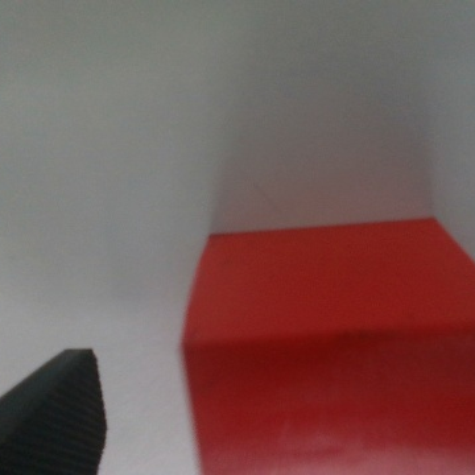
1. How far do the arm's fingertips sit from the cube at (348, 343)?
3.3 cm.
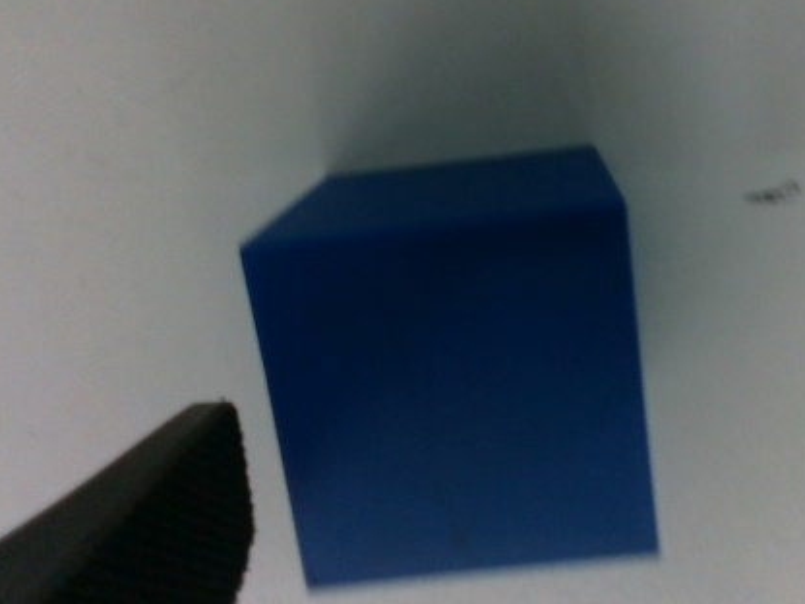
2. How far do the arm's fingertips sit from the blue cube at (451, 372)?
2.1 cm.
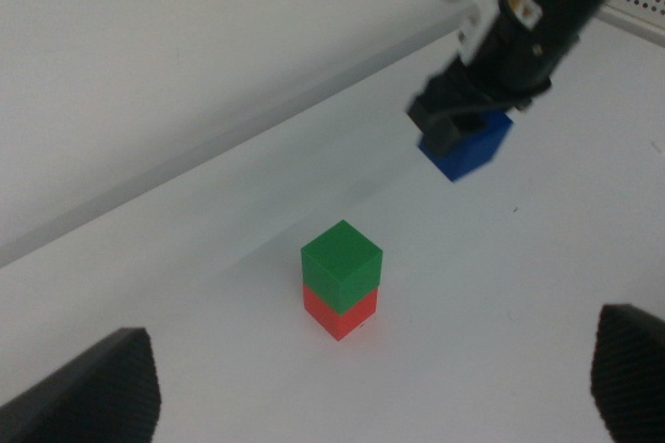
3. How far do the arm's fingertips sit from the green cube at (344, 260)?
33.0 cm.
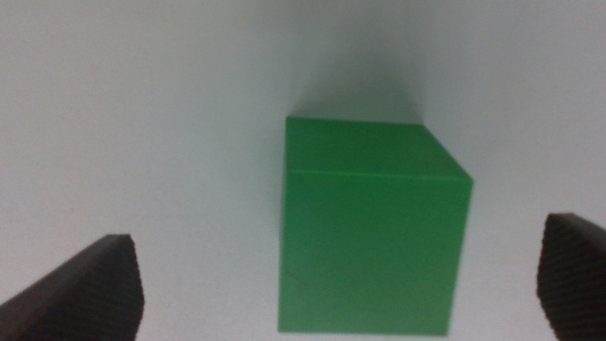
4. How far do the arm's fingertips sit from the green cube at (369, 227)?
2.3 cm.
